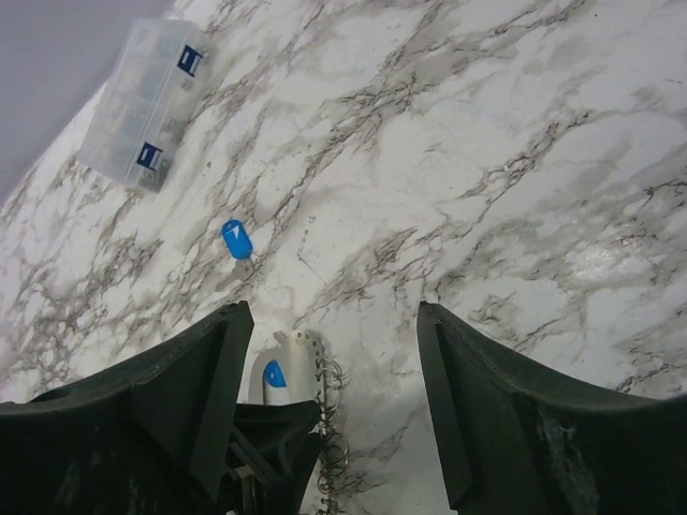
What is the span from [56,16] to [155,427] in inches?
27.04

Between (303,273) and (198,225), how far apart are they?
15.8 cm

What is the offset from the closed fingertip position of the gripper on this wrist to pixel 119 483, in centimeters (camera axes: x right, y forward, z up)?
(-3.1, -8.1, -1.7)

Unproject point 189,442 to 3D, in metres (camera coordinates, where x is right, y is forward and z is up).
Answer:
(-0.036, 0.096, -0.042)

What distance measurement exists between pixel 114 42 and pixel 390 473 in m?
0.67

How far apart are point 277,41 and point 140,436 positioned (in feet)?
1.53

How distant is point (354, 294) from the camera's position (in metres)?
0.34

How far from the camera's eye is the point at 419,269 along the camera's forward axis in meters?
0.32

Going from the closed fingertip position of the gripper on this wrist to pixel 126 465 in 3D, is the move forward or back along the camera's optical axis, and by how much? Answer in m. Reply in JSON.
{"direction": "back", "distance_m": 0.080}

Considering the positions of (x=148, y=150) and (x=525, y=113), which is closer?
(x=525, y=113)

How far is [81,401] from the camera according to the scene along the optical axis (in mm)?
69

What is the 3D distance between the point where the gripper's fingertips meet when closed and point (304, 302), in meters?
0.22

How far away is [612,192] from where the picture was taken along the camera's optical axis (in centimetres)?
26.6

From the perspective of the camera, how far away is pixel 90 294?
0.54 m

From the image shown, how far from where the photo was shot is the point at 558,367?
26.2 cm

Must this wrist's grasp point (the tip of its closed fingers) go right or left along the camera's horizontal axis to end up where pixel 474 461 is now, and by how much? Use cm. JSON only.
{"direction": "right", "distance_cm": 3.3}

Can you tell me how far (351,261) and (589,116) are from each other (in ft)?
0.66

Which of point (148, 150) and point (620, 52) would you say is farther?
point (148, 150)

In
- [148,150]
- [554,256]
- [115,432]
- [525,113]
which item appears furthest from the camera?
[148,150]

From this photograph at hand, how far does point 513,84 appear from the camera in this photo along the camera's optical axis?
1.022 ft

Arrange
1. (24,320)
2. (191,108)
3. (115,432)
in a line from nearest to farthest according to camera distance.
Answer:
(115,432), (191,108), (24,320)

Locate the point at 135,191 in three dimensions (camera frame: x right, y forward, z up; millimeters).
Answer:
(-270, 535, 89)

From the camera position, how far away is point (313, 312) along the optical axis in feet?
1.19

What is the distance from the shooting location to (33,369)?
57.7cm

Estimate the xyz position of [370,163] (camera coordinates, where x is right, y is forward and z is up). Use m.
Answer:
(0.021, 0.362, 0.083)

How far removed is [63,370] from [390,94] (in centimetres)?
52.7

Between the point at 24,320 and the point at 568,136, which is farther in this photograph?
the point at 24,320
